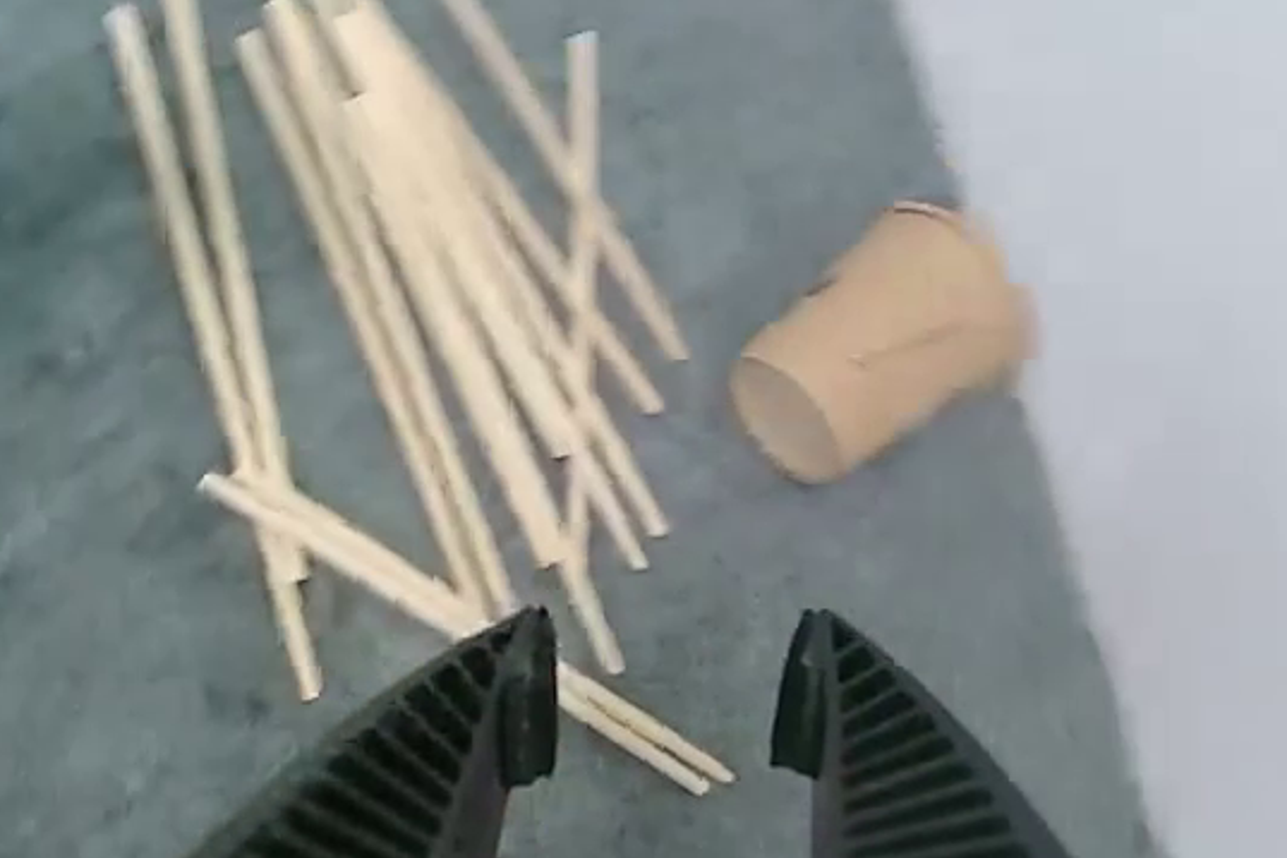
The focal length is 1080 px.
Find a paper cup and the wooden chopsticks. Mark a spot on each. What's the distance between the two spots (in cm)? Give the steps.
Paper cup: at (880, 343), depth ≈ 35.5 cm
Wooden chopsticks: at (423, 257), depth ≈ 32.6 cm
Difference in the image plane ≈ 14.6 cm
Depth difference = 35.5 - 32.6 = 2.9 cm
Total distance = √(difference in the image plane² + depth difference²) = √(14.6² + 2.9²) = 14.9 cm
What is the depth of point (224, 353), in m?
0.297
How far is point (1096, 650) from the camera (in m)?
0.486
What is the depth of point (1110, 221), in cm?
41.5
